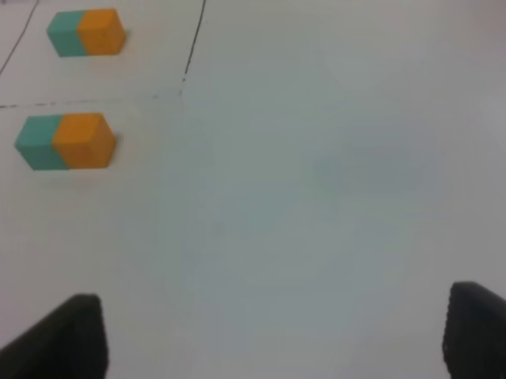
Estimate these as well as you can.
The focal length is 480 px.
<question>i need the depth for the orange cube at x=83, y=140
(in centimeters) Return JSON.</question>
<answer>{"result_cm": 44.7}</answer>
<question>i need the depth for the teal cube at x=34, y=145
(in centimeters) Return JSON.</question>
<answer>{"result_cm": 45.3}</answer>
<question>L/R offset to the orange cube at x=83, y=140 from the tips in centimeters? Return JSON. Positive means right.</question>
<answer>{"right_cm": -15.0}</answer>
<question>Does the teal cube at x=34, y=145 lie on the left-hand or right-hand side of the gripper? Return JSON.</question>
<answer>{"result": "left"}</answer>
